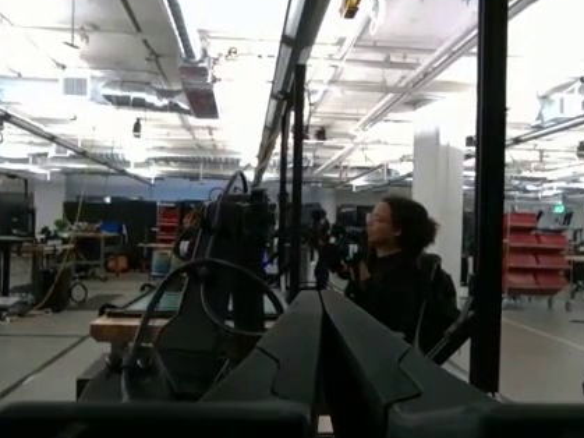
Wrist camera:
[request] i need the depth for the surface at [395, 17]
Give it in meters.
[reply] 3.641 m
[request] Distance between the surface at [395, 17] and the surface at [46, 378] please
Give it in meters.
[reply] 3.915 m
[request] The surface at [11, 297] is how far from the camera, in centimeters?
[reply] 538.7 cm
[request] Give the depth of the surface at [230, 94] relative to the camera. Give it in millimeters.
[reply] 4945 mm
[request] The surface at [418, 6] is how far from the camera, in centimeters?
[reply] 350.4 cm
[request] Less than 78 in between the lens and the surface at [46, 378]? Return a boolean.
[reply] false
